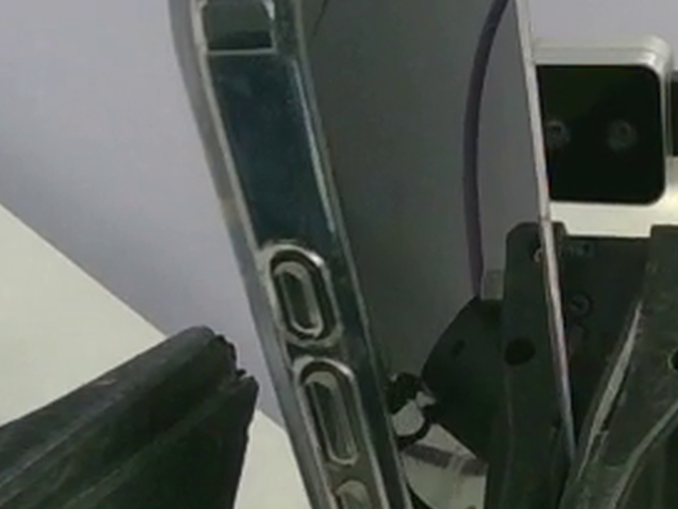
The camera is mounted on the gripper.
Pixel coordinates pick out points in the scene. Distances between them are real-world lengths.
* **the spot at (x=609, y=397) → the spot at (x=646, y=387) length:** 8 millimeters
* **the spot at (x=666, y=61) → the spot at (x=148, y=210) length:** 587 millimeters
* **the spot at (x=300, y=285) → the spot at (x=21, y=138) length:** 767 millimeters
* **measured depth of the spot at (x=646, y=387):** 215 millimeters
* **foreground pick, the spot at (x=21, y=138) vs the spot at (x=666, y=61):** the spot at (x=666, y=61)
